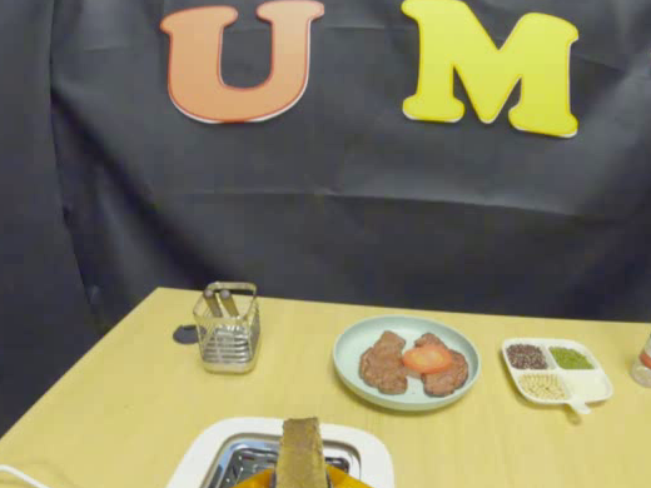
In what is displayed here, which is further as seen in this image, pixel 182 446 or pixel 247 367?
pixel 247 367

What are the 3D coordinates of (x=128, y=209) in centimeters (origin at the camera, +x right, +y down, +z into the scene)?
(-42.1, -9.6, 79.4)

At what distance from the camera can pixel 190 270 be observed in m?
0.827

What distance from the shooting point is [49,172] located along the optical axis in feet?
2.304

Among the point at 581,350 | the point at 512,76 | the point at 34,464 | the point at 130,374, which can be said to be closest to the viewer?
the point at 34,464

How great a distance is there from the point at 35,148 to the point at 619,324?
127.1cm

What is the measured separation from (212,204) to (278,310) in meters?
0.281

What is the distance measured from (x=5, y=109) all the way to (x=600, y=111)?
1.197m

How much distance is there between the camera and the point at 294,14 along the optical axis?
67.6 centimetres

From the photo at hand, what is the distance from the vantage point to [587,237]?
73.6 centimetres

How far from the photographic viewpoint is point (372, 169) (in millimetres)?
748

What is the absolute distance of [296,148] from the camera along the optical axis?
0.747 m

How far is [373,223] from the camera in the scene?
0.773 m

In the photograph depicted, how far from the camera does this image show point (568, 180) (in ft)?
2.333

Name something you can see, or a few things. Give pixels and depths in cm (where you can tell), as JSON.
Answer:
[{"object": "white toaster", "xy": [367, 456], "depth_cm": 19.8}, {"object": "tomato slice", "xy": [430, 359], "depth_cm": 51.4}, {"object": "wire holder", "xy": [228, 325]}]

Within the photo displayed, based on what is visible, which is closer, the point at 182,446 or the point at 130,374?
the point at 182,446

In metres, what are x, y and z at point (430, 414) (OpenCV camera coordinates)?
(0.129, 0.234, 0.436)

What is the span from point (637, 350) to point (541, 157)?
18.42 inches
